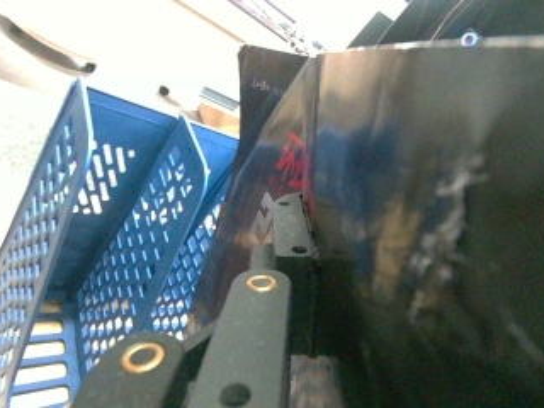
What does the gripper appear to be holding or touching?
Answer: The gripper appears to be touching a dark, glossy item that resembles a book or magazine cover.
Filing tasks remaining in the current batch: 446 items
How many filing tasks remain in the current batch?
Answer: 446 items
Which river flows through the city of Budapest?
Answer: The Danube flows through Budapest.
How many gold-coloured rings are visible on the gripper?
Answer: Two gold-coloured rings
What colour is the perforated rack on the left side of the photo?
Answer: Blue
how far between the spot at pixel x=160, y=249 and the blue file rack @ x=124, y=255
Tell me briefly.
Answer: Around 64 millimetres.
